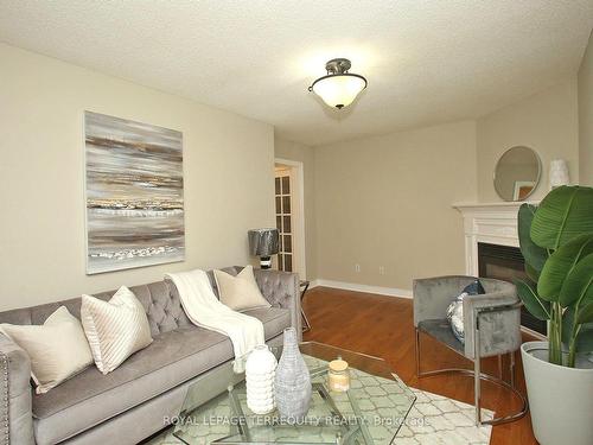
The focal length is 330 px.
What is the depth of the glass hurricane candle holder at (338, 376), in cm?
172.6
